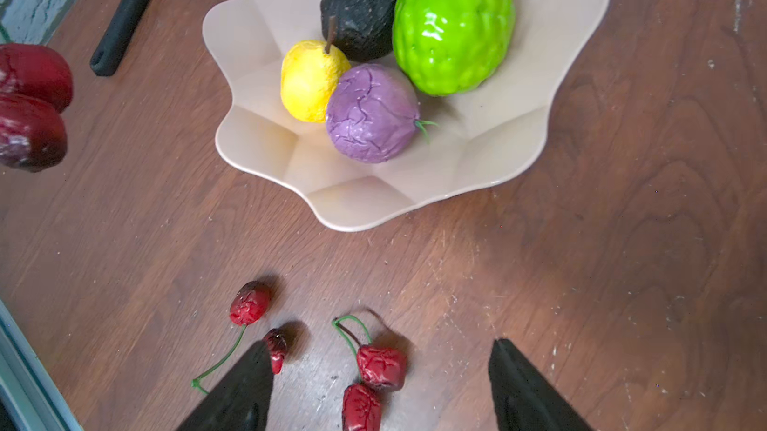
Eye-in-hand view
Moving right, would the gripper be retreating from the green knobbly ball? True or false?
false
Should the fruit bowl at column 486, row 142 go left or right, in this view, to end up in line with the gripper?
left
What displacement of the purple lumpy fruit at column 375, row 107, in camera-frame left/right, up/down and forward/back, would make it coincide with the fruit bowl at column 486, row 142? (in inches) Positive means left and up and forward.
-2.6, -0.7, 0.3
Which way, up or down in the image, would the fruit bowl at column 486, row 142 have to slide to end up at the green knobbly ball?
up
